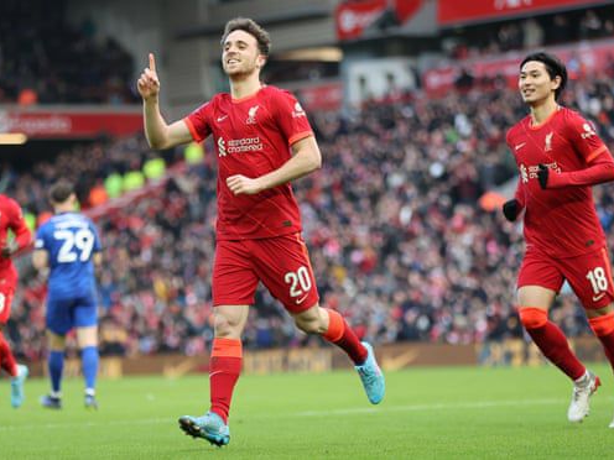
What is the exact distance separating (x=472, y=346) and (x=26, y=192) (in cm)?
2135

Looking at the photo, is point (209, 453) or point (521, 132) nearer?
point (209, 453)

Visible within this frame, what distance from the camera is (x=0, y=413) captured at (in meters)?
16.3

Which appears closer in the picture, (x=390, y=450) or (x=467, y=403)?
(x=390, y=450)

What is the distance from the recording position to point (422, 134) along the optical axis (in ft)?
117

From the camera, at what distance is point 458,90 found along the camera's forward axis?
37622 mm

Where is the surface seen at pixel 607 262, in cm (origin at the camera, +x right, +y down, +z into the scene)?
(231, 25, 1177)

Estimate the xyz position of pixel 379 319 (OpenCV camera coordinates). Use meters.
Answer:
(1.45, 1.80, 30.59)

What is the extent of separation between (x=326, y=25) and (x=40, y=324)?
17.2 m

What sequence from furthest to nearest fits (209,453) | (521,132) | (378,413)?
(378,413), (521,132), (209,453)

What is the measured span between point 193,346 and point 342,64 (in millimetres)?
16026

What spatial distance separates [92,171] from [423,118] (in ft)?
45.5

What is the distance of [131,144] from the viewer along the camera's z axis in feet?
155

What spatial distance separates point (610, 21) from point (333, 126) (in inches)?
299

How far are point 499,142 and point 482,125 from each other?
96 centimetres

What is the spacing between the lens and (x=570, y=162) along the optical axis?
1161 cm

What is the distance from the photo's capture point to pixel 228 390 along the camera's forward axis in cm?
1001

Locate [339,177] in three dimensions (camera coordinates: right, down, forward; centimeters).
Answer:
(77, -124, 3598)

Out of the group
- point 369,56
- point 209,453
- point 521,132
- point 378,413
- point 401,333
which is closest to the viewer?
point 209,453

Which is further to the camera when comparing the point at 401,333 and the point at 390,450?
the point at 401,333

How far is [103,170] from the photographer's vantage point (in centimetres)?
4633

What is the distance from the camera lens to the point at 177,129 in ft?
34.1

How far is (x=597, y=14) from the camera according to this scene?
40.0 metres
